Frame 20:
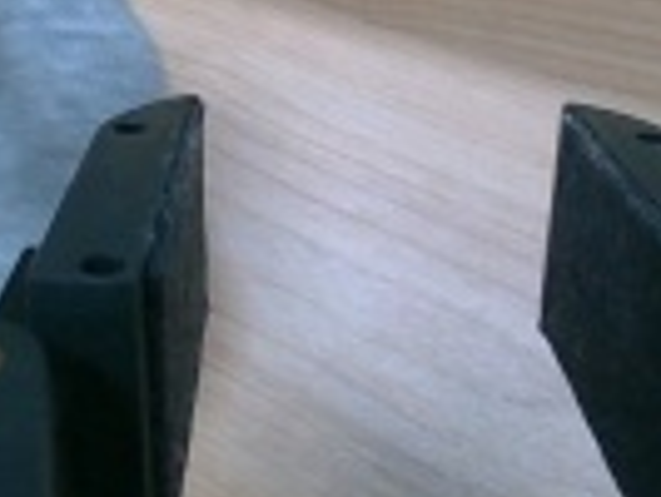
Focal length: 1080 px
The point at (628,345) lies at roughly 0.079 m from the camera.
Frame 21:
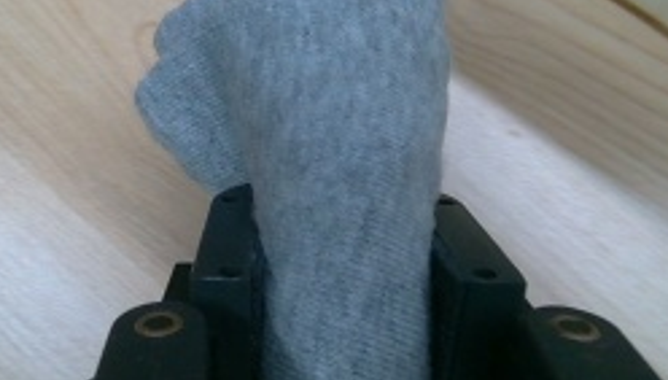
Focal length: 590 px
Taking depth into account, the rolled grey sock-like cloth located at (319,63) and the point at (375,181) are 0.018 m apart.
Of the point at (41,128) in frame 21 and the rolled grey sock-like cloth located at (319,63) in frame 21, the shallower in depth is the rolled grey sock-like cloth located at (319,63) in frame 21.
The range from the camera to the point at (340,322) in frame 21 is 0.077 m.
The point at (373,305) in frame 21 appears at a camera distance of 0.078 m.
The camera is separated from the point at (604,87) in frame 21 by 0.155 m.
